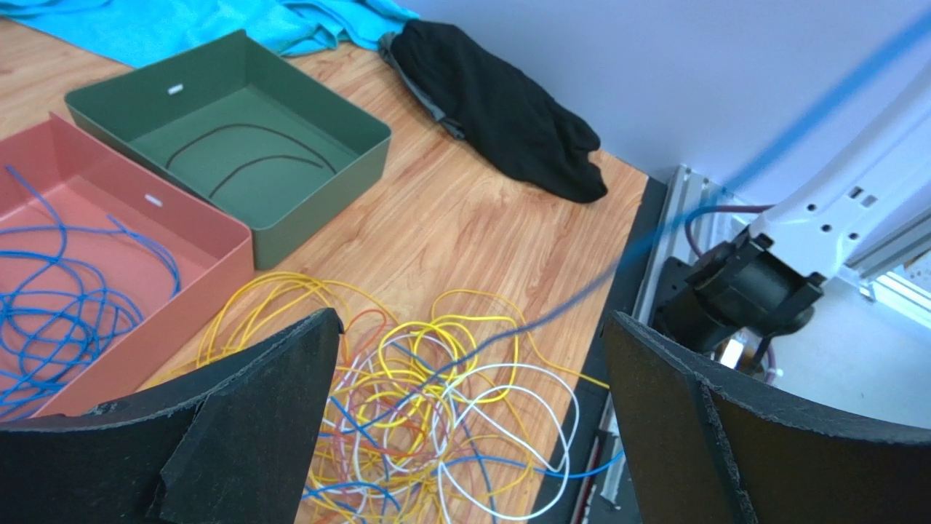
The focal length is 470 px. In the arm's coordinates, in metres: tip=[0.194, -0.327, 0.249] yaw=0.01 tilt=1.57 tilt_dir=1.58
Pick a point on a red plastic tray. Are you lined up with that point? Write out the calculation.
Red plastic tray: pixel (92, 184)
Going straight down, the gripper lands at: (382, 503)
Gap right in the image ≈ -0.275 m
Gap up in the image ≈ 0.222 m
Image right, in the arm's axes = (cos(yaw), sin(yaw)) = (cos(0.01), sin(0.01)) = (1.000, 0.010)
Image up, in the arm's axes = (-sin(yaw), cos(yaw)) = (-0.010, 1.000)
Move = gap right * image right + gap up * image up = -0.275 * (1.000, 0.010) + 0.222 * (-0.010, 1.000) = (-0.277, 0.219) m
Goal = tip + move = (0.194, -0.327) + (-0.277, 0.219) = (-0.083, -0.108) m
Length of the move = sqrt((-0.277)^2 + 0.219^2) = 0.353 m
Lined up (within 0.02 m)? 0.353 >= 0.02, so no
